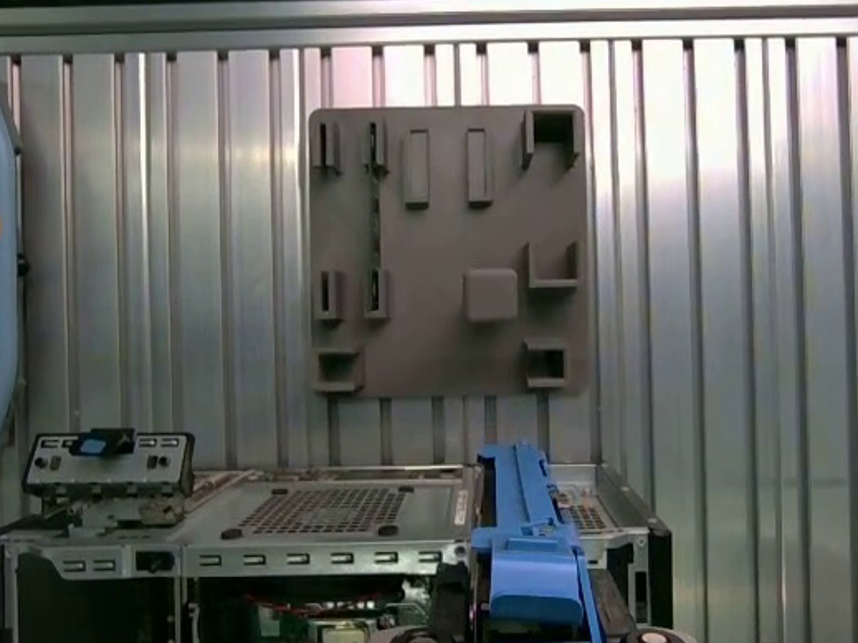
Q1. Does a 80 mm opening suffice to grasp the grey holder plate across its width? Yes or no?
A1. No

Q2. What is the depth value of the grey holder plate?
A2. 484 mm

